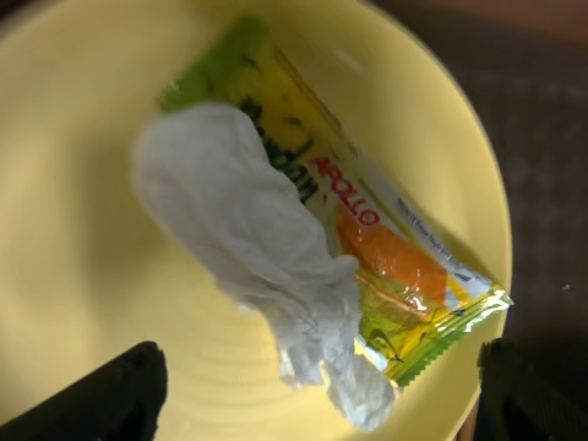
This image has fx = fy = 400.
* **pre-approach end effector alignment for the plate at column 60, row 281:** Left 80 mm, then up 1 mm.
* **the plate along-axis offset from the jaw tips:** 31 mm.
